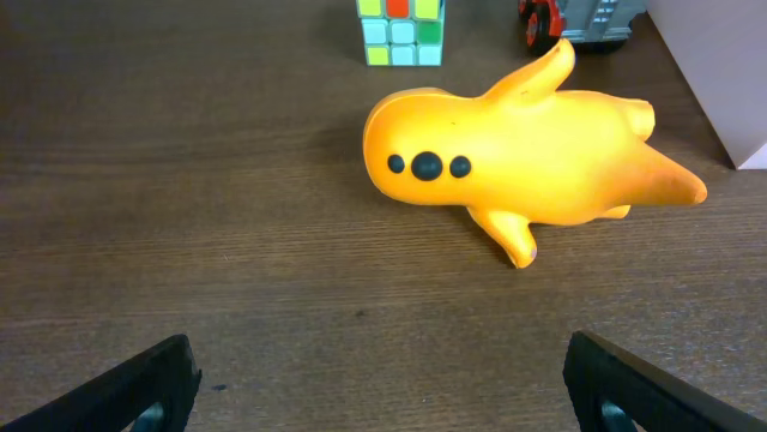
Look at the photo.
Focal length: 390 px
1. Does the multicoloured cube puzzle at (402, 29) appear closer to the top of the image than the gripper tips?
yes
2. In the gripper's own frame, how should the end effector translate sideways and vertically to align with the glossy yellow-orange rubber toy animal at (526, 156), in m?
right by 0.063 metres; up by 0.020 metres
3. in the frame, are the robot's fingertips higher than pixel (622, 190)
no
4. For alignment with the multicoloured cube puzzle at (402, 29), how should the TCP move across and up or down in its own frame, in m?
right by 0.011 metres; up by 0.071 metres
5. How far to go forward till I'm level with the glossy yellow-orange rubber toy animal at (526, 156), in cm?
around 9.7 centimetres
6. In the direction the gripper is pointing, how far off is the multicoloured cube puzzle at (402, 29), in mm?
around 232 millimetres
